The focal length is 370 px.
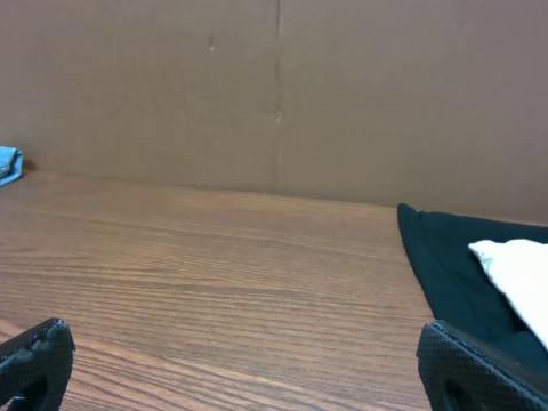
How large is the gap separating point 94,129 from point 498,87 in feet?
2.116

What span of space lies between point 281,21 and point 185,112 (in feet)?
0.679

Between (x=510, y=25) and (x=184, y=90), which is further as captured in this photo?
(x=184, y=90)

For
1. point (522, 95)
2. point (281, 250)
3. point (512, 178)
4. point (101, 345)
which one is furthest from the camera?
point (512, 178)

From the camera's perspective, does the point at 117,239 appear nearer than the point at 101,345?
No

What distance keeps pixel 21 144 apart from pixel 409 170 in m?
0.722

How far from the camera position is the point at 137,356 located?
0.317 m

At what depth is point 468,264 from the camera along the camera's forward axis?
1.509 feet

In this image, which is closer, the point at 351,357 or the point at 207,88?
the point at 351,357

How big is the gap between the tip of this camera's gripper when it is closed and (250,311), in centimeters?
29.5

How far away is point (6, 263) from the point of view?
0.428 metres

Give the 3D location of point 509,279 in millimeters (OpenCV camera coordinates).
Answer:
(242, 76, 401)

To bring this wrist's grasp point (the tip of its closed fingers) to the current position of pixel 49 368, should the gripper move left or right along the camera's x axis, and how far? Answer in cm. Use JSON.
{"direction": "left", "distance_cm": 4.4}

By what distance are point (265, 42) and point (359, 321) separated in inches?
15.84

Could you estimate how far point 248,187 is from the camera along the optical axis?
2.154 ft

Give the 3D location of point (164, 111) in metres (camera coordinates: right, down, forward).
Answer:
(-0.185, -0.159, 0.611)

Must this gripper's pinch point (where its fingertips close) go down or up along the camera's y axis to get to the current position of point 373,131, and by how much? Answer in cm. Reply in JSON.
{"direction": "up", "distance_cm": 14.7}

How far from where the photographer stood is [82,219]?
53.7cm

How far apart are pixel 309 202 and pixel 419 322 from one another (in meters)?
0.287

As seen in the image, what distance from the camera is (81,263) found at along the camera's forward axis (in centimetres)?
43.9

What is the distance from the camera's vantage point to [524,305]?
0.356 meters

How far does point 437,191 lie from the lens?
1.985 feet

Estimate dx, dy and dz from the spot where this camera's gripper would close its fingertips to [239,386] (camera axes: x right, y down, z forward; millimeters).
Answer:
(-21, 112, 202)

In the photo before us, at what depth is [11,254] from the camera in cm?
44.6

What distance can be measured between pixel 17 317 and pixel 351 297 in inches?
13.54

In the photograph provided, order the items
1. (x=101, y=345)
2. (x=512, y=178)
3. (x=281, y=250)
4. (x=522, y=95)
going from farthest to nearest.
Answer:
1. (x=512, y=178)
2. (x=522, y=95)
3. (x=281, y=250)
4. (x=101, y=345)

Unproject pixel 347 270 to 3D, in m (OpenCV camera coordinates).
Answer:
(0.087, 0.077, 0.454)
